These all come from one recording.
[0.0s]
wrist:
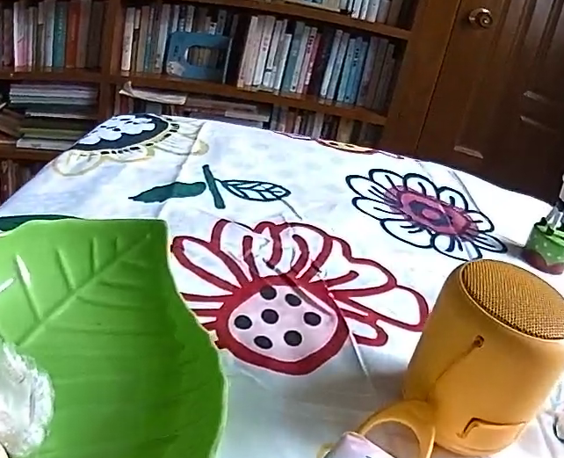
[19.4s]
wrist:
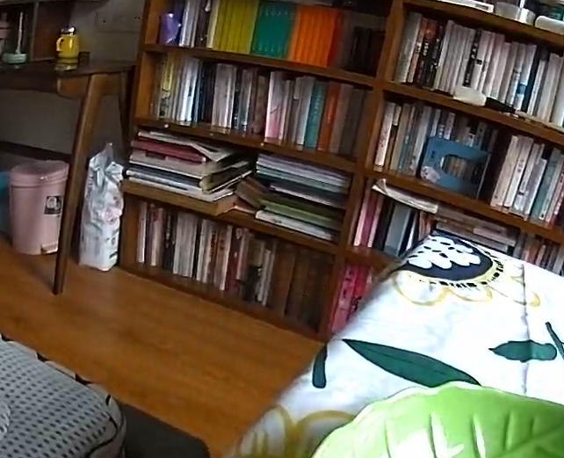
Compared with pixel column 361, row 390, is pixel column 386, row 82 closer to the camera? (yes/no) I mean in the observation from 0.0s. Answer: No
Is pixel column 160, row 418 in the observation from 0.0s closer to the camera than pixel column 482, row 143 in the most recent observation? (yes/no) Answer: Yes
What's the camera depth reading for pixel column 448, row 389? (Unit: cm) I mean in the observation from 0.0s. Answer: 22.6
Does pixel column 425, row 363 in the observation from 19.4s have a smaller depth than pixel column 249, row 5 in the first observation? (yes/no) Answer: Yes
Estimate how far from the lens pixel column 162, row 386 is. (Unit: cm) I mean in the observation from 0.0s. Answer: 23.7
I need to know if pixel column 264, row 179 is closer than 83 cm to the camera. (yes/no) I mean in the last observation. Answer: No
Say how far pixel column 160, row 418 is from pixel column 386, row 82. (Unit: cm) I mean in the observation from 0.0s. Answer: 138.2
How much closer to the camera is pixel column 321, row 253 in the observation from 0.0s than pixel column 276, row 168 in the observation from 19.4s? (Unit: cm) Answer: 125.1
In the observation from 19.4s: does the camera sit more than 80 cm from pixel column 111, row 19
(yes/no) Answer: Yes
